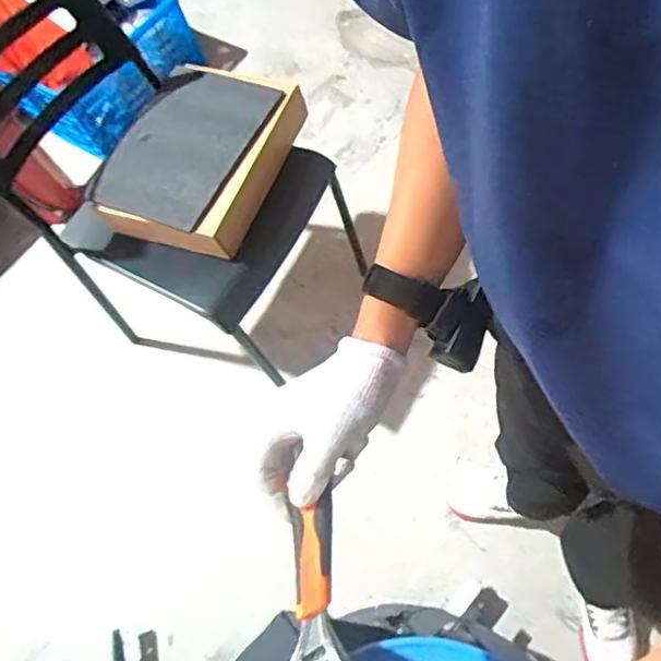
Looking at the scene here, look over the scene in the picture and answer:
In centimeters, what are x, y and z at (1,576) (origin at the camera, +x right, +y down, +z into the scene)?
(-76.3, 57.5, 175.4)

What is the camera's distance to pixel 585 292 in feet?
1.00

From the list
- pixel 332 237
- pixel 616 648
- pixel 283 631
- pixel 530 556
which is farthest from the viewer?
pixel 332 237

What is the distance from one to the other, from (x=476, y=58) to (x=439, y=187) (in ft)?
0.60

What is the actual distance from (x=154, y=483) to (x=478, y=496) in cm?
101.0

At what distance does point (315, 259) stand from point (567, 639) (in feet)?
3.23

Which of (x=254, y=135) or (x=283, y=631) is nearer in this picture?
(x=283, y=631)

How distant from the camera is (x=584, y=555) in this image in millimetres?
1085

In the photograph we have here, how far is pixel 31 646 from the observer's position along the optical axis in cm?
170.7

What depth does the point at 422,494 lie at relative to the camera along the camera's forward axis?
1.38 meters

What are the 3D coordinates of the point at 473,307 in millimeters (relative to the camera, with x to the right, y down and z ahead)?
(106, -18, 459)

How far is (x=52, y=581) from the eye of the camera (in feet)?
5.92

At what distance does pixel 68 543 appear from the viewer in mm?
1854

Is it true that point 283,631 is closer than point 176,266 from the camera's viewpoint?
Yes

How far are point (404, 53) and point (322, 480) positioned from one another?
5.648 ft

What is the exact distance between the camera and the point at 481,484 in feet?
4.33

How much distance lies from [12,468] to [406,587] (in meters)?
1.12

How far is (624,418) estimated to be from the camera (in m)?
0.35

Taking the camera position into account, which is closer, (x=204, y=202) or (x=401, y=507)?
(x=204, y=202)

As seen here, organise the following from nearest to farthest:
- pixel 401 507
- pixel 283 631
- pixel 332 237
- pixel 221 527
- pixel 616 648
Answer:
pixel 283 631 < pixel 616 648 < pixel 401 507 < pixel 332 237 < pixel 221 527

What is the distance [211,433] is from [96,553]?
40.2 centimetres

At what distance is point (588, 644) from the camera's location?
3.761 ft

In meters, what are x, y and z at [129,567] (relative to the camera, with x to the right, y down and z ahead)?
(-0.507, 0.611, 1.864)
